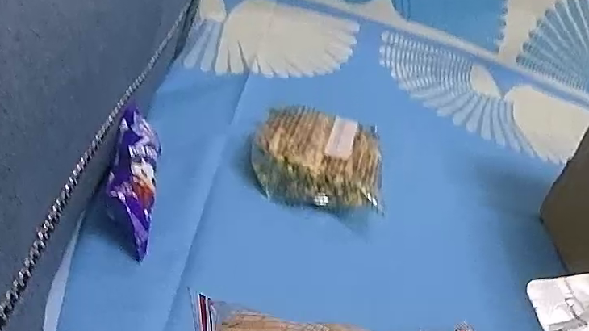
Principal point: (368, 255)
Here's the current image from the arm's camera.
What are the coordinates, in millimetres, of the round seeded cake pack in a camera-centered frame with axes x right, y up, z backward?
(-17, 48, -353)

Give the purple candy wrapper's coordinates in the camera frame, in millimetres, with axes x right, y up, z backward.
(-107, 31, -288)

